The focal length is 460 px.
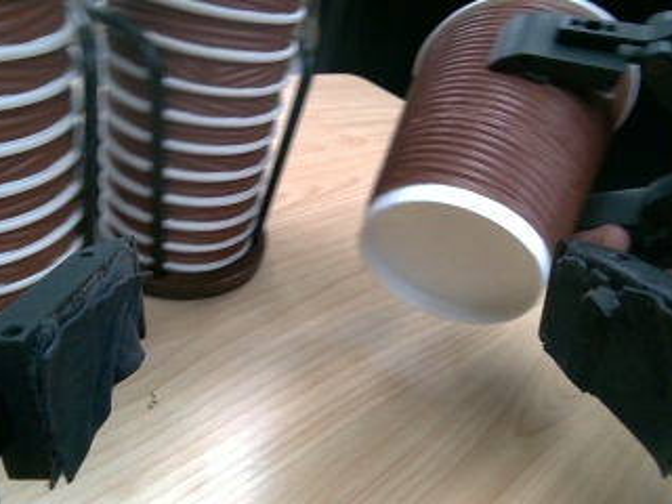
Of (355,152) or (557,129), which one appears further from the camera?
(355,152)

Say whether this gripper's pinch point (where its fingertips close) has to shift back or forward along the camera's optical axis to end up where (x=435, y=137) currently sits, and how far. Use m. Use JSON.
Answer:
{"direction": "forward", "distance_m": 0.038}

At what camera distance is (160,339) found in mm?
214

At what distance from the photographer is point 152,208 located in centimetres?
20.8

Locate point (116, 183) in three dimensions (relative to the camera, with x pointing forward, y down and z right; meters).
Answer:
(0.212, -0.033, -0.106)

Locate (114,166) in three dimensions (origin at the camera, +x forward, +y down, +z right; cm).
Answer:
(20.9, -4.1, -10.6)

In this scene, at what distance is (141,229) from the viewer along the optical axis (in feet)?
0.72

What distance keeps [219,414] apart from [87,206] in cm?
10.3

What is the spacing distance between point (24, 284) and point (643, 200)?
9.56 inches

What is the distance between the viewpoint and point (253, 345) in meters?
0.23

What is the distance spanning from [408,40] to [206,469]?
159.2 centimetres

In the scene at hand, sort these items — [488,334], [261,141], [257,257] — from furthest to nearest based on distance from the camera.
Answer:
[488,334] → [257,257] → [261,141]

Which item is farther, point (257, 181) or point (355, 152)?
point (355, 152)

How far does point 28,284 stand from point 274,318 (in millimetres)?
120

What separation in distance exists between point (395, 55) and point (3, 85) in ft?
5.21

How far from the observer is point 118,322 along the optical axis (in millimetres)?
79

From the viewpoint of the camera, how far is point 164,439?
0.18 meters

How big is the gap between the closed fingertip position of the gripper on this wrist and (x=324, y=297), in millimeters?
160

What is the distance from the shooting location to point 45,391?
60 millimetres

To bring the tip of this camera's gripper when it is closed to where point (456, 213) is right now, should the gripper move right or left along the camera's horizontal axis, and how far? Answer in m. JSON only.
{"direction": "right", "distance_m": 0.036}

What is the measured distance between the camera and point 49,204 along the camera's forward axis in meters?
0.16

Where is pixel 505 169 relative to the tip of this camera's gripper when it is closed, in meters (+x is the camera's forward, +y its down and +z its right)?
(0.029, -0.033, 0.051)

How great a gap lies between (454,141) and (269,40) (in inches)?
3.64

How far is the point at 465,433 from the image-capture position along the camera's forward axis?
221 millimetres

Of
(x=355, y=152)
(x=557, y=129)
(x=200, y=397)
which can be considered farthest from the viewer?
(x=355, y=152)

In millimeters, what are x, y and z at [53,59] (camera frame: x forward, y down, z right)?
(136, -61, -89)
